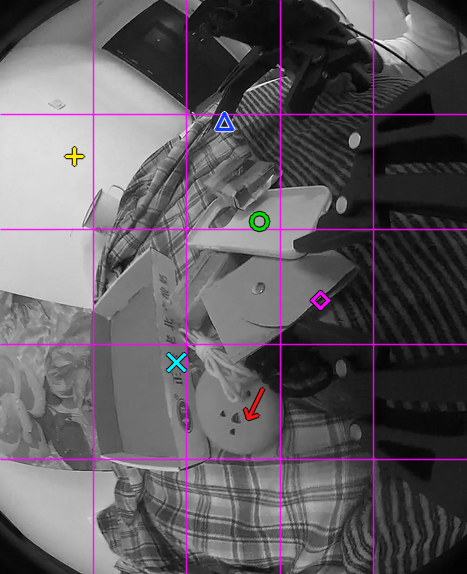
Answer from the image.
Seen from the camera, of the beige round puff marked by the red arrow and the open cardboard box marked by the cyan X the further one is the open cardboard box.
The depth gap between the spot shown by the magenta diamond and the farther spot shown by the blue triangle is 5.7 cm.
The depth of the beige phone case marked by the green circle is 18.0 cm.
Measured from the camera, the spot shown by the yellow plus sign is 51.7 cm away.
